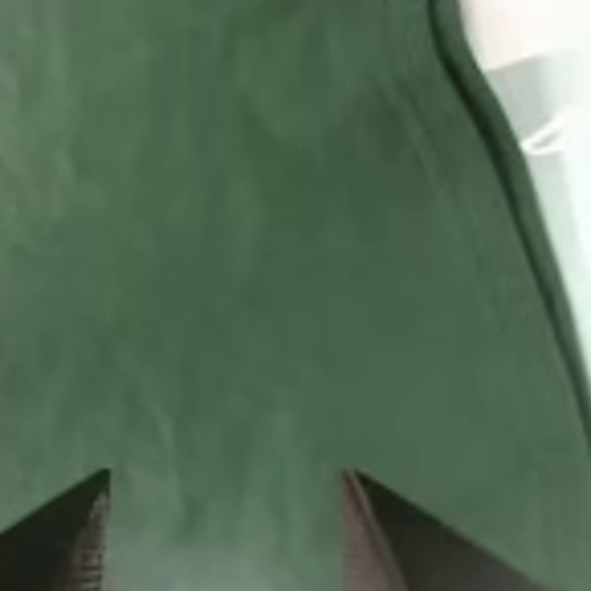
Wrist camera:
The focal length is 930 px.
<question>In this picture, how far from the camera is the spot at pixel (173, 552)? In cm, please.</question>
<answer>36.6</answer>
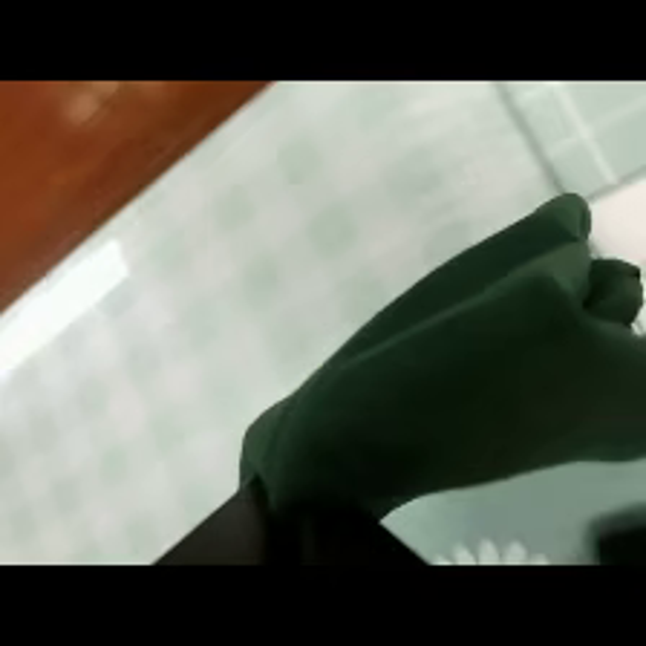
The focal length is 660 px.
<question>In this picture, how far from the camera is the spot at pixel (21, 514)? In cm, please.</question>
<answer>74.7</answer>
